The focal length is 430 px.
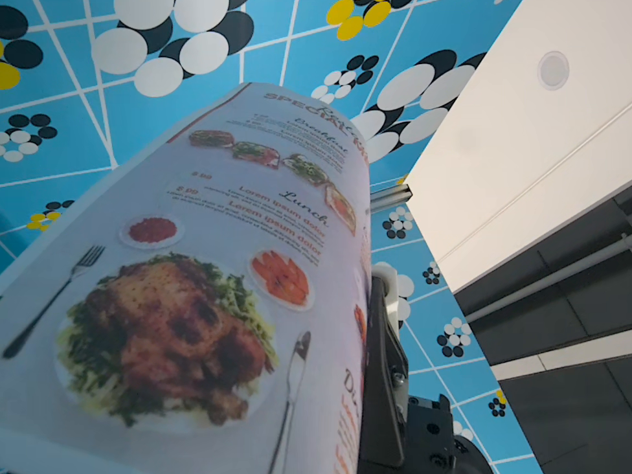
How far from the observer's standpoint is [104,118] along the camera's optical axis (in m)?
0.466

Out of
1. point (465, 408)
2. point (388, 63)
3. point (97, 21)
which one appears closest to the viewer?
point (97, 21)

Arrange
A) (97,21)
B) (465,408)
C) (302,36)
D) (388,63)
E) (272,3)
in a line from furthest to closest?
(465,408), (388,63), (302,36), (272,3), (97,21)

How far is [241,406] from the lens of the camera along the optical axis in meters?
0.101

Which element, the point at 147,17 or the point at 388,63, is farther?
the point at 388,63

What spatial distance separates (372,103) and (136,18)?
393mm

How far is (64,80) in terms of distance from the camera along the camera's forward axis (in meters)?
0.400

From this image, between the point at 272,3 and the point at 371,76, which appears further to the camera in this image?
the point at 371,76

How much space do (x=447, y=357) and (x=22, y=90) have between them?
0.823 m

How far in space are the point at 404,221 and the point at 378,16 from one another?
0.546m

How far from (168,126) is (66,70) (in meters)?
0.148

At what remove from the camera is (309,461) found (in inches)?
4.11

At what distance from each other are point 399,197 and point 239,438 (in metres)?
0.954

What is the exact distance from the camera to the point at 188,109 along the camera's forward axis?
517 millimetres

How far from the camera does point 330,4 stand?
1.579 ft

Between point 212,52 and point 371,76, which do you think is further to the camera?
point 371,76

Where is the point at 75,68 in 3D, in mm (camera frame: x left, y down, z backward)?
(238, -158, -395)

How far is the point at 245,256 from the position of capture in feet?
0.431

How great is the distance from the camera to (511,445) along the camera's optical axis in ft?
2.785

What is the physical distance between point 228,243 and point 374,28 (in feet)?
1.599

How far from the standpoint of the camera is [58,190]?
535mm

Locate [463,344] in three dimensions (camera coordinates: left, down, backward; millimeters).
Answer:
(-276, 198, -918)

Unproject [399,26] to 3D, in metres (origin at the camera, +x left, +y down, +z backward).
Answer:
(-0.096, -0.242, -0.568)
